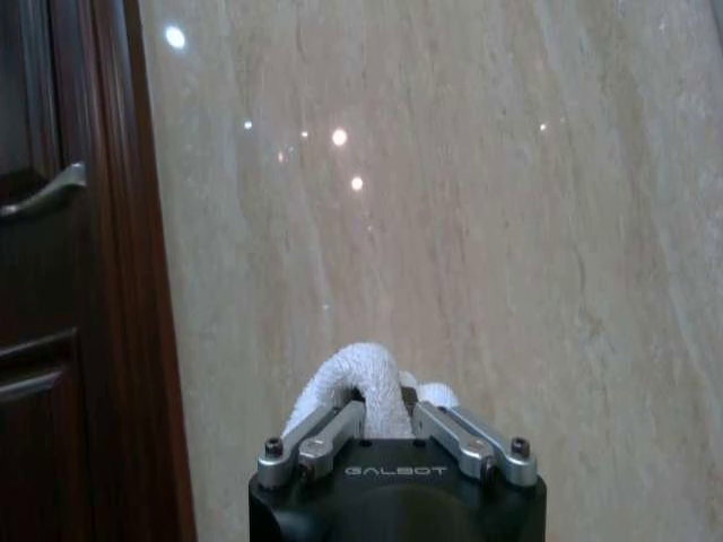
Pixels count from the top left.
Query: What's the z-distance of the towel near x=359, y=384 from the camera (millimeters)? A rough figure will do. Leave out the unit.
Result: 169
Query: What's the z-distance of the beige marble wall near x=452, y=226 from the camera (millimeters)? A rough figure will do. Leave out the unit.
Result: 313
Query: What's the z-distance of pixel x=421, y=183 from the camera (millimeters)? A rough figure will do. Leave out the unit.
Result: 318
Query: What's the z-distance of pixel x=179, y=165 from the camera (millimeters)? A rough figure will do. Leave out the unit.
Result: 344
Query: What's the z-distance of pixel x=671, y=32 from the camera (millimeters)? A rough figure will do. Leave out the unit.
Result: 305
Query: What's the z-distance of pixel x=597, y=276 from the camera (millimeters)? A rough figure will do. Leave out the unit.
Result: 297
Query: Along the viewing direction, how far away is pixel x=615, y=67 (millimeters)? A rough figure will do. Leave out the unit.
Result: 308
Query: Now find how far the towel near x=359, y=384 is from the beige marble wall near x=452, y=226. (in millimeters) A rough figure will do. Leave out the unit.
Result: 177
